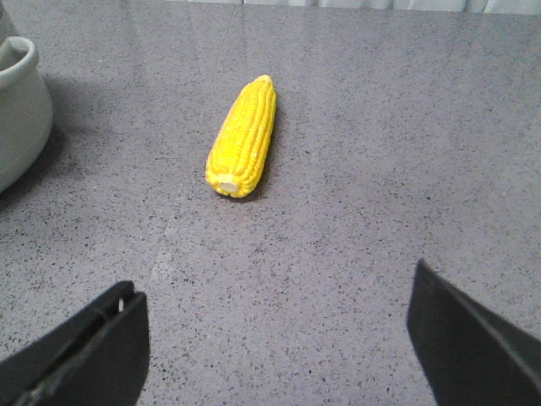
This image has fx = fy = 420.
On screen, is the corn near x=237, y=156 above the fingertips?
Yes.
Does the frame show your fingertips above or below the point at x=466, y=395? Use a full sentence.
The fingertips appear above the point at x=466, y=395 in the frame.
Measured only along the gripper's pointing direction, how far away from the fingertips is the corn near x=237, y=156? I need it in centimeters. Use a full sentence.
The remaining forward travel before the fingers are even with the corn near x=237, y=156 is 25.5 centimeters.
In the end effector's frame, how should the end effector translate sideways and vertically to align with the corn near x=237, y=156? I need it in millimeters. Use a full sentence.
The in-plane displacement from the gripper axis to the corn near x=237, y=156 amounts to 31 millimeters to the left and 27 millimeters down.
